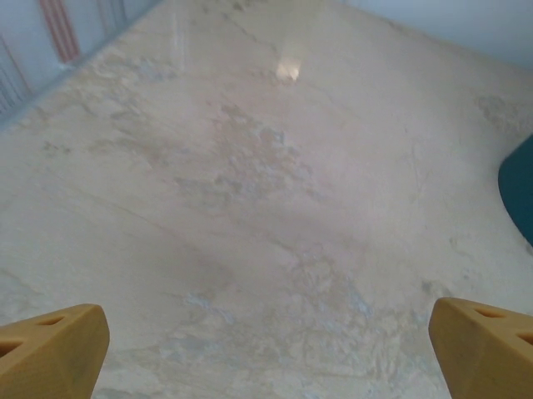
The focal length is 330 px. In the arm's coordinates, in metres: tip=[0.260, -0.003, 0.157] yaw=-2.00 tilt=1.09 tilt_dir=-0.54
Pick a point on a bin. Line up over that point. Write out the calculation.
Bin: at (520, 195)
Spot straight below the gripper: (219, 376)
Error right in the picture: about 0.288 m
Error up in the picture: about 0.166 m
Picture right, in the arm's axes = (cos(yaw), sin(yaw)) = (cos(-2.00), sin(-2.00)) = (-0.416, -0.909)
Picture up, in the arm's axes = (-sin(yaw), cos(yaw)) = (0.909, -0.416)
Move = error right * picture right + error up * picture up = 0.288 * (-0.416, -0.909) + 0.166 * (0.909, -0.416) = (0.031, -0.331) m
New position = tip + move = (0.260, -0.003) + (0.031, -0.331) = (0.291, -0.334) m
Length of the move = sqrt(0.031^2 + (-0.331)^2) = 0.332 m
Lined up already (within 0.02 m)? 0.332 >= 0.02, so no
